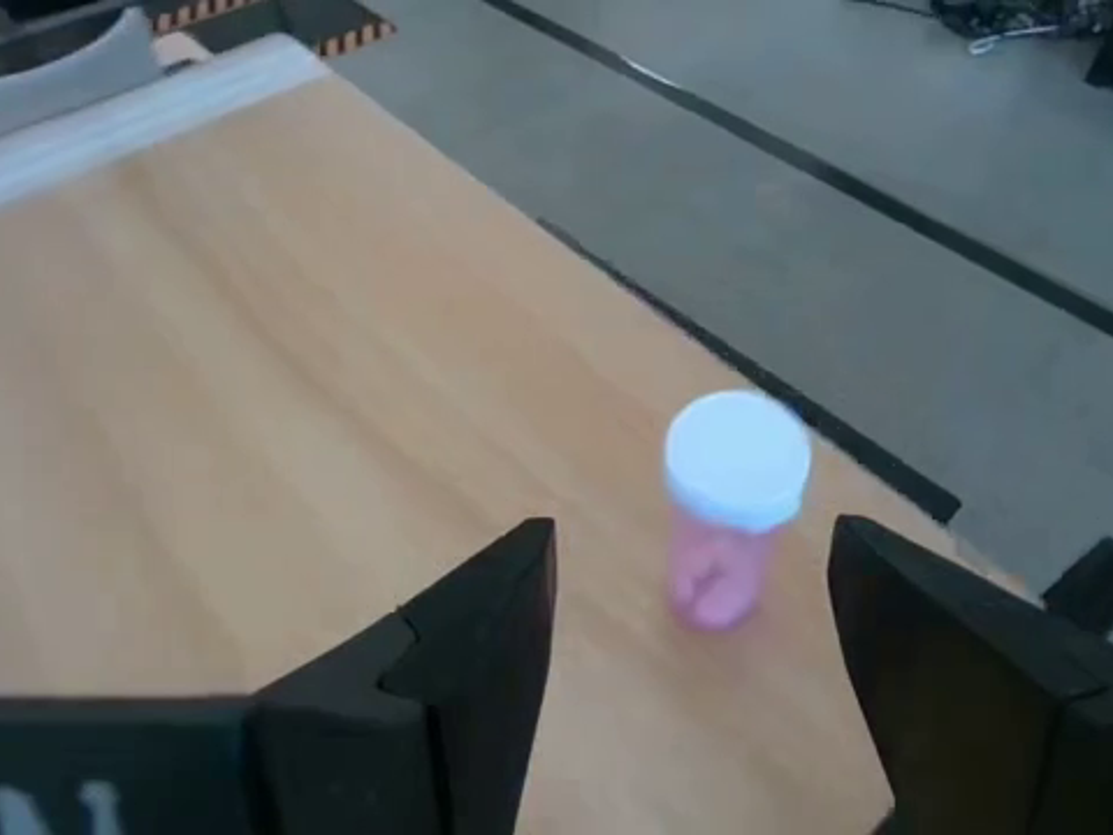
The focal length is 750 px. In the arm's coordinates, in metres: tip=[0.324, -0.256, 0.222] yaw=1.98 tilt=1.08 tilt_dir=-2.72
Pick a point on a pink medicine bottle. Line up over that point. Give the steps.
Pink medicine bottle: at (729, 527)
Going straight down, the gripper lands at: (680, 740)
Gap right in the image ≈ 0.008 m
Gap up in the image ≈ 0.018 m
Image right, in the arm's axes = (cos(yaw), sin(yaw)) = (cos(1.98), sin(1.98)) = (-0.398, 0.917)
Image up, in the arm's axes = (-sin(yaw), cos(yaw)) = (-0.917, -0.398)
Move = gap right × image right + gap up × image up = 0.008 × (-0.398, 0.917) + 0.018 × (-0.917, -0.398) = (-0.020, 0.000) m
Target = tip + move = (0.324, -0.256) + (-0.020, 0.000) = (0.304, -0.256) m
Distance to move = √((-0.020)² + 0.000²) = 0.02000 m
Lined up before the move (within 0.02 m)? 0.02000 ≥ 0.02, so no
